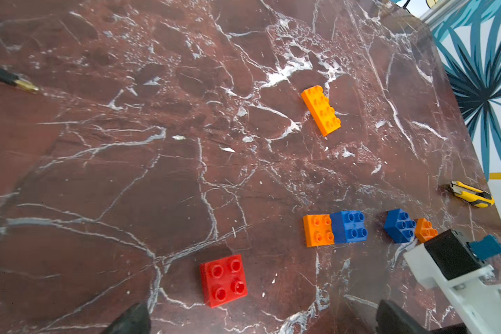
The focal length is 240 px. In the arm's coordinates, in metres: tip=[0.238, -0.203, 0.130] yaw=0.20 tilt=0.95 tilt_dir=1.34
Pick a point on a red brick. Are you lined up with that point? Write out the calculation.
Red brick: at (223, 280)
Spot straight below the gripper: (188, 292)
Error right in the image: about 0.022 m
Error up in the image: about 0.010 m
Image right, in the arm's axes = (cos(yaw), sin(yaw)) = (cos(0.20), sin(0.20)) = (0.980, 0.199)
Image up, in the arm's axes = (-sin(yaw), cos(yaw)) = (-0.199, 0.980)
Move = error right * image right + error up * image up = 0.022 * (0.980, 0.199) + 0.010 * (-0.199, 0.980) = (0.020, 0.014) m
Target = tip + move = (0.238, -0.203) + (0.020, 0.014) = (0.258, -0.189) m
Length of the move = sqrt(0.020^2 + 0.014^2) = 0.024 m
Lined up (within 0.02 m)? 0.024 >= 0.02, so no
